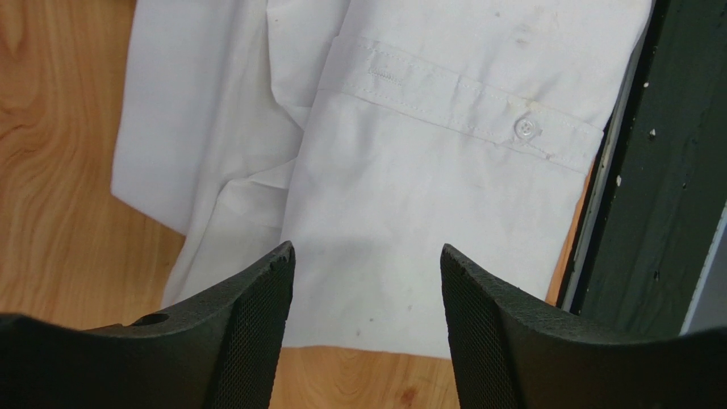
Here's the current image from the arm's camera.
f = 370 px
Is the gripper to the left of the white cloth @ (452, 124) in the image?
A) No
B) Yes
B)
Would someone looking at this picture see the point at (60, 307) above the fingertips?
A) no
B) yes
A)
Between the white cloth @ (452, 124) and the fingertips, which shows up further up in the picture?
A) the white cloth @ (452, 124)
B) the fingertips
A)
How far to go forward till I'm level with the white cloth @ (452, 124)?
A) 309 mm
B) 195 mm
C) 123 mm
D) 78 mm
D)
